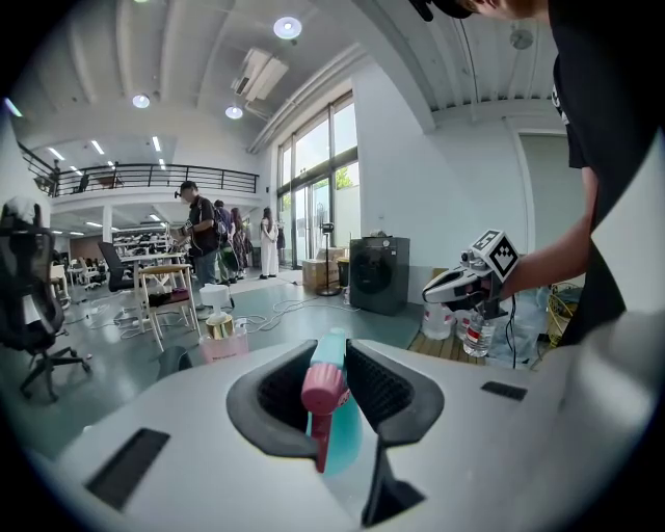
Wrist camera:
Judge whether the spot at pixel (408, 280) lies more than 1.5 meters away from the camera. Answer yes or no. yes
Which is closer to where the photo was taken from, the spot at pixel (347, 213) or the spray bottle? the spray bottle
